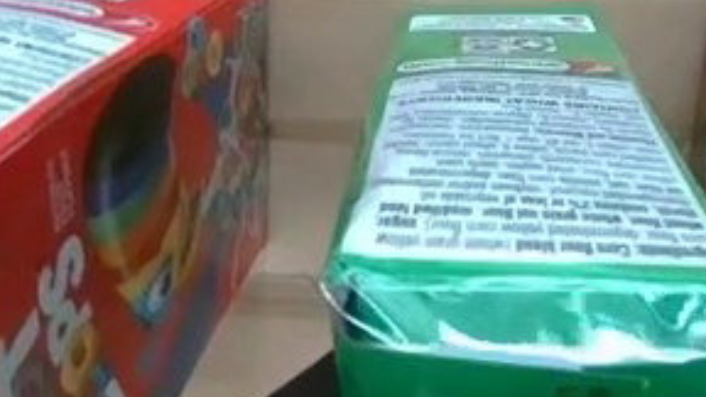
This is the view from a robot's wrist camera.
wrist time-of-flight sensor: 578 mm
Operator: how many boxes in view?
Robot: two
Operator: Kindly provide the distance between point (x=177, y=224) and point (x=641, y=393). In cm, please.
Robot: 10.0
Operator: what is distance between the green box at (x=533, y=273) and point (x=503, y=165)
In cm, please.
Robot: 2.3
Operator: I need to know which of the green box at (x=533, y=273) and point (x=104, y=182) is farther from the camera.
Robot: point (x=104, y=182)
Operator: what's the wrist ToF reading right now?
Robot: The wrist ToF sensor reads 578 mm.
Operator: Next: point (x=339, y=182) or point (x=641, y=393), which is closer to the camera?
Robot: point (x=641, y=393)
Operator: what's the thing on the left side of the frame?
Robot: a red cereal box
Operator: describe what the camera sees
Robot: A red box with colorful cartoon artwork sits on the left and a shiny green package with an upside-down ingredients label is on the right, on a beige surface.
